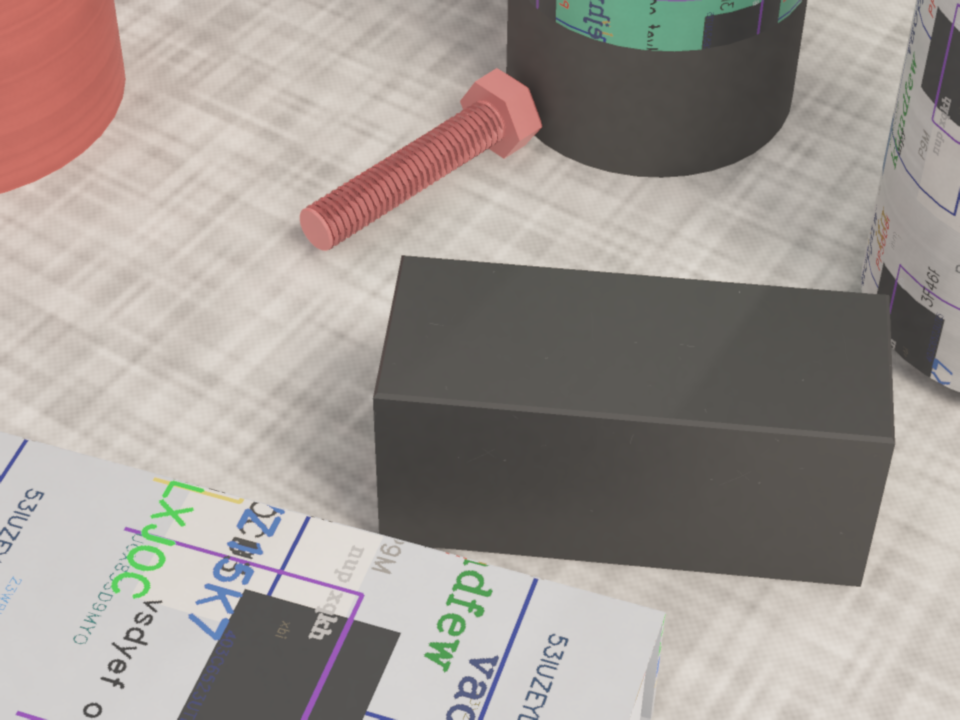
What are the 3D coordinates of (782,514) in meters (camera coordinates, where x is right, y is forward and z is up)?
(0.061, 0.403, -0.031)

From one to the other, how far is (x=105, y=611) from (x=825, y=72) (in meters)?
0.262

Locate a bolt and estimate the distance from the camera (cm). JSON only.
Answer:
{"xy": [427, 159], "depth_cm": 49.0}

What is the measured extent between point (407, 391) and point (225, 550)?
0.047 meters

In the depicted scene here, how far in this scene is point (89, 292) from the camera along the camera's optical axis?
1.563ft

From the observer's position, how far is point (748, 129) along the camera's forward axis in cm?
50.5

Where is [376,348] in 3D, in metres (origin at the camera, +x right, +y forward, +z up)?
(-0.024, 0.464, 0.003)

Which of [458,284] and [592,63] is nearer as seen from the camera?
[458,284]

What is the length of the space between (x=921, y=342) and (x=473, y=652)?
0.465 feet

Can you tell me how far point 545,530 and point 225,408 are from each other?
3.27 inches

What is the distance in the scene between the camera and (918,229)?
0.431 meters

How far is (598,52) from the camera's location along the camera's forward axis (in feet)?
1.583

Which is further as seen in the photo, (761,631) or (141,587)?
(761,631)

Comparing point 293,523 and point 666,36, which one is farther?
point 666,36

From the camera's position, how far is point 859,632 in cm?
41.0

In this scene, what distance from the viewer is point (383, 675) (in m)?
0.360

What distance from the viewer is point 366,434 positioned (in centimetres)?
44.6

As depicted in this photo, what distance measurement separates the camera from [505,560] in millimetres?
422
